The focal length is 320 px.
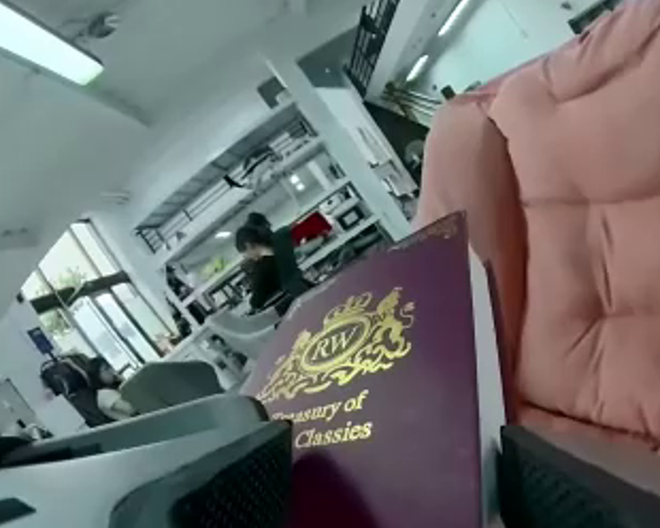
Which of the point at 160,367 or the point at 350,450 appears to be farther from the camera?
the point at 160,367

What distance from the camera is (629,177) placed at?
10.07 inches

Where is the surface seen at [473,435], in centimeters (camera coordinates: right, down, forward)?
(3.8, 4.7, 7.6)

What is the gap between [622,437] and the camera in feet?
0.829

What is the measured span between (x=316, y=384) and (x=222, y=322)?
1.376 metres

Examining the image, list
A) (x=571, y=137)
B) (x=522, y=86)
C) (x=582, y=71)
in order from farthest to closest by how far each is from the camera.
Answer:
1. (x=522, y=86)
2. (x=571, y=137)
3. (x=582, y=71)

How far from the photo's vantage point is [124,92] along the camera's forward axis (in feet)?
8.687

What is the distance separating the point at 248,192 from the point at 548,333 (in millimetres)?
2727

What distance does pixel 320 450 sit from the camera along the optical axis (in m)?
0.100

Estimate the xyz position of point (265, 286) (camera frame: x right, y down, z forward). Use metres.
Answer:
(-0.422, 0.143, 2.106)

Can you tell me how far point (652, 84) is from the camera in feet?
0.636

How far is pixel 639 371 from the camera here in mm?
242

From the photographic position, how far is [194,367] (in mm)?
1277

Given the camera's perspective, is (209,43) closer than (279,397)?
No

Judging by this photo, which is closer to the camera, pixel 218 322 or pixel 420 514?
pixel 420 514

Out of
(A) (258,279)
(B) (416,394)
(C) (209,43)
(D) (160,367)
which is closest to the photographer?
(B) (416,394)

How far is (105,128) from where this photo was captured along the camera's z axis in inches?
110.67

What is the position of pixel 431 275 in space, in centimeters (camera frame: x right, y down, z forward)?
(3.9, 0.5, 12.2)

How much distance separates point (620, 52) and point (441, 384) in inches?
15.21

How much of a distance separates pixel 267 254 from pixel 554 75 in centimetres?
196.4

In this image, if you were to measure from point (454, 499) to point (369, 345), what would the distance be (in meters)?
0.061

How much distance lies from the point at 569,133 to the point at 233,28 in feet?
11.612

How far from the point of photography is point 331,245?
2.915 metres
